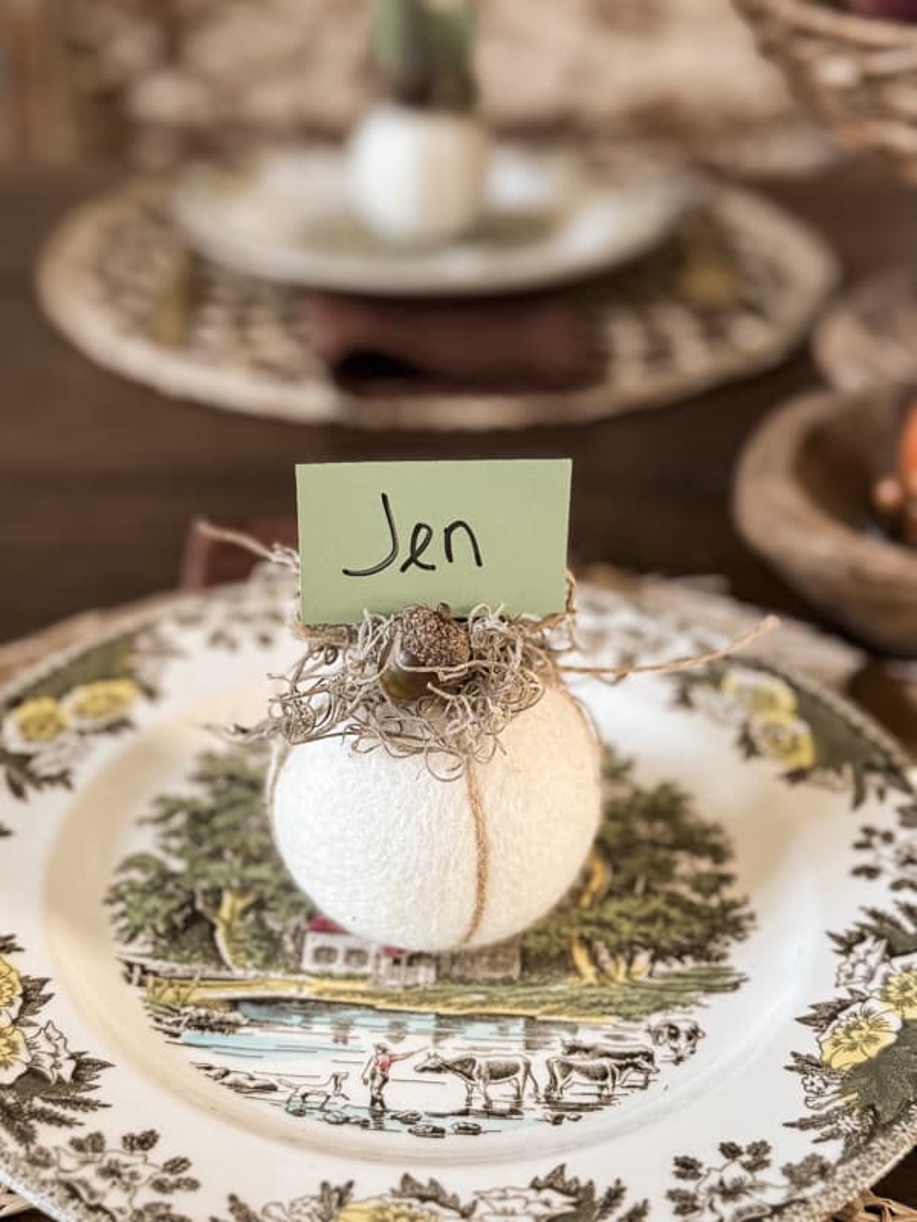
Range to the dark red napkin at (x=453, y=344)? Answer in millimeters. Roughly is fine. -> 945 mm
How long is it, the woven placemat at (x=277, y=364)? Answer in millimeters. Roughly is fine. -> 336 mm
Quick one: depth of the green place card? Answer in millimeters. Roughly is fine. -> 605 mm
